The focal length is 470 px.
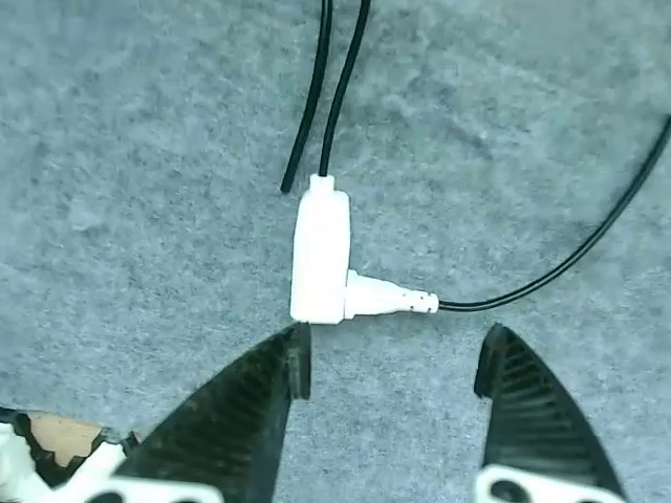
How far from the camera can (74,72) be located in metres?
0.186

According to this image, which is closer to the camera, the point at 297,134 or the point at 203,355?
the point at 297,134

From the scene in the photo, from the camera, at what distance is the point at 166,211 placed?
203mm

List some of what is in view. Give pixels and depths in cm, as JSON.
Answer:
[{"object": "white outlet socket", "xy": [320, 252], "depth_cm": 18.9}, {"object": "white two-prong plug", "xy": [382, 298], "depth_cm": 20.1}]

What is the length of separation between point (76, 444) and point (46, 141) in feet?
0.477

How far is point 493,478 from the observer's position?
3.03 inches

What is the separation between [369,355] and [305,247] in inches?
2.59

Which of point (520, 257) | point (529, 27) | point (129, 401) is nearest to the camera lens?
point (529, 27)

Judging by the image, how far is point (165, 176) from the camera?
7.81 inches

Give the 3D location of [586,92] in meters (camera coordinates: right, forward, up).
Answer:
(0.091, 0.181, 0.061)

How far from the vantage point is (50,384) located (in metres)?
0.235

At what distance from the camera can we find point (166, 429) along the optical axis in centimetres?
8.9

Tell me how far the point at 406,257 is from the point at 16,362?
0.645 ft

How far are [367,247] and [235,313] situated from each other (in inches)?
2.72

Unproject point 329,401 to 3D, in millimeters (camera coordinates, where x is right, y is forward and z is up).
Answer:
(-9, 231, -73)

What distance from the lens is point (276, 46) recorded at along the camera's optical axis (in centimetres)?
18.1

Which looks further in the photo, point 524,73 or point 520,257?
point 520,257

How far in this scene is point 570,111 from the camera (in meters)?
0.184
